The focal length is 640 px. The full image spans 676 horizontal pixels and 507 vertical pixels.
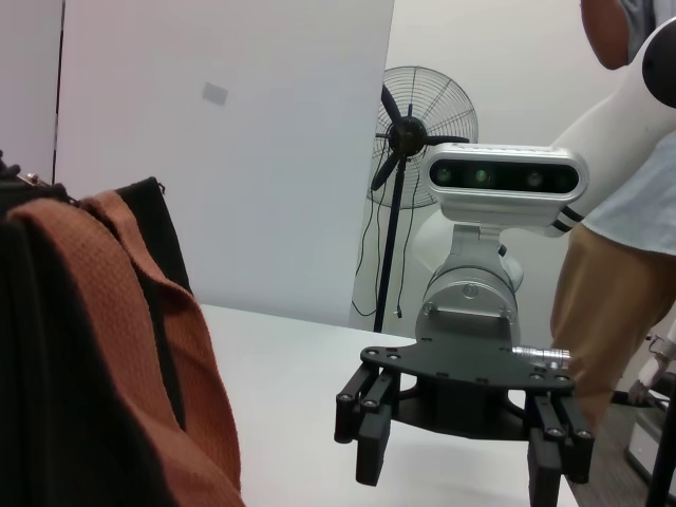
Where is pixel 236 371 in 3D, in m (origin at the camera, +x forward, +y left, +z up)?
(0.629, 0.093, -0.112)

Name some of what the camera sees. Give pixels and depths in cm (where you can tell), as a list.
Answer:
- person (624, 275)
- standing fan (407, 136): 242.2 cm
- bag (53, 421)

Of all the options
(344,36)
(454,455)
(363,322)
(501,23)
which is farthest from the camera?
(363,322)

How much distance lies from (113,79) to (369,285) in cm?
200.6

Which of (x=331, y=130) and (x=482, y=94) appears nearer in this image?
(x=331, y=130)

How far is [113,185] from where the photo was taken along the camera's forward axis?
828mm

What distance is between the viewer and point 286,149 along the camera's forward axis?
793 millimetres

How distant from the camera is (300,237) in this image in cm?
81.2

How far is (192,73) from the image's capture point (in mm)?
790

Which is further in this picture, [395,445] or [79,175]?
[79,175]

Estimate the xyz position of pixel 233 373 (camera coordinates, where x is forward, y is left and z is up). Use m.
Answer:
(0.623, 0.094, -0.113)

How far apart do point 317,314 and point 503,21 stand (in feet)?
6.186

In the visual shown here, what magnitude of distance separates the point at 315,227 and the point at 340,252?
4.5cm

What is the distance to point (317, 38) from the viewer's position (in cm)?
76.5

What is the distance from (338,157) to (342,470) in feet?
1.393

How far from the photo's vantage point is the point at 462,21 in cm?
235.9

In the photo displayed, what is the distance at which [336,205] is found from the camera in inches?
31.50

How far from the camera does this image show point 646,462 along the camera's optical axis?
79.05 inches
